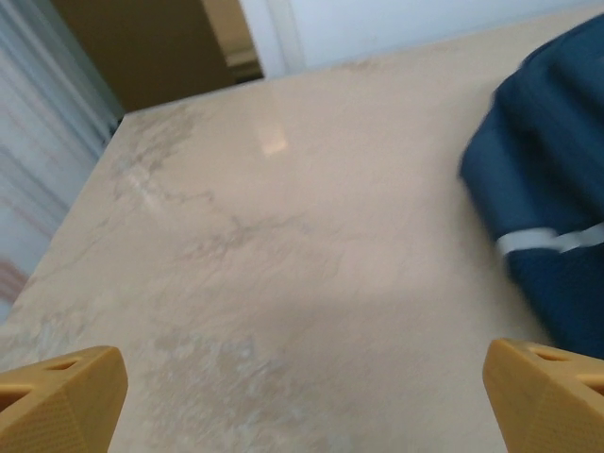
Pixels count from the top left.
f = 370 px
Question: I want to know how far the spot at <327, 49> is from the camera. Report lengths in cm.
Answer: 53.1 centimeters

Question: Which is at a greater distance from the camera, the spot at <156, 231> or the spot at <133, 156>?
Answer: the spot at <133, 156>

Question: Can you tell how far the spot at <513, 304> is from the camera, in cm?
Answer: 20.8 centimeters

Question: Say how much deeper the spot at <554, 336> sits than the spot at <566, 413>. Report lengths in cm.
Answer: 9.8 centimeters

